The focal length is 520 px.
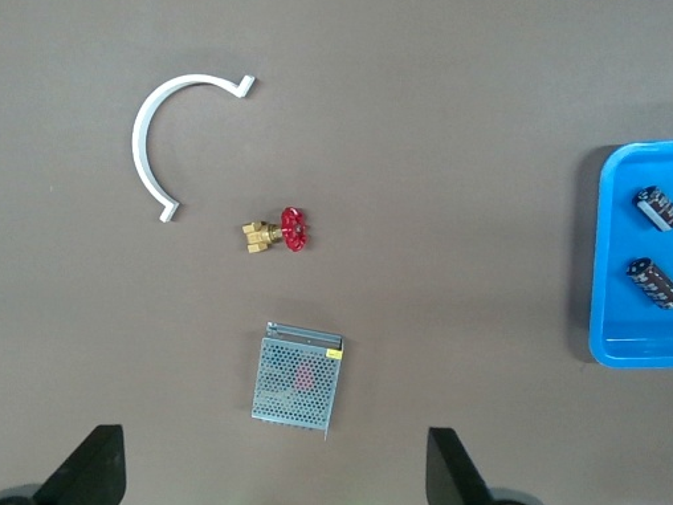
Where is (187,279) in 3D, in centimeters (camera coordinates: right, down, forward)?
(-19.0, 3.4, 64.5)

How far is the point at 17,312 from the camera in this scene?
657mm

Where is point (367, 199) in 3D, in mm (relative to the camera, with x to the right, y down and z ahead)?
(36, -63, 621)

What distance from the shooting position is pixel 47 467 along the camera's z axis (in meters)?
0.702

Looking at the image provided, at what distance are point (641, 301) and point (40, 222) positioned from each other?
2.479ft

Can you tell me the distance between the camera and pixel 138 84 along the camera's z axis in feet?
1.962

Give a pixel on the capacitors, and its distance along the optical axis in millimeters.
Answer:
(660, 207), 586 millimeters

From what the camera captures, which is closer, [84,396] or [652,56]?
[652,56]

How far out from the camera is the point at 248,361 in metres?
0.665

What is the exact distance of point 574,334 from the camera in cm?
65.1

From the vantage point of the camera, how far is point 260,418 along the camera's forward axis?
0.638 meters

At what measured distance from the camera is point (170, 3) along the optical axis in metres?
0.580

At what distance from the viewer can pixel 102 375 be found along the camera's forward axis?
2.209ft

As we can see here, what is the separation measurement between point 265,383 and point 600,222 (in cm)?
43.2

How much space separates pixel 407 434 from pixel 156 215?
0.431m

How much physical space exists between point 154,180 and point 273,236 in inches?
6.26

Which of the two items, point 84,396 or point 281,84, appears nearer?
point 281,84
